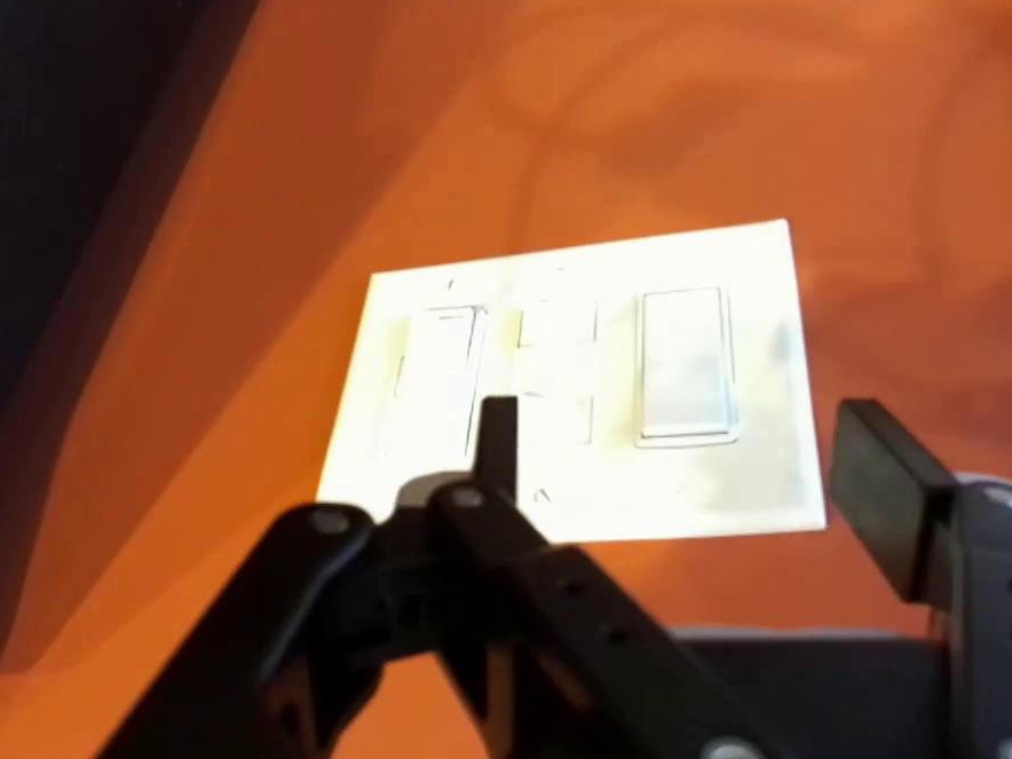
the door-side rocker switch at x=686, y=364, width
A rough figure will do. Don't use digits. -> Three centimetres
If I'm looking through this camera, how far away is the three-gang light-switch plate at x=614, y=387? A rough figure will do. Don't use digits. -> Twenty-eight centimetres
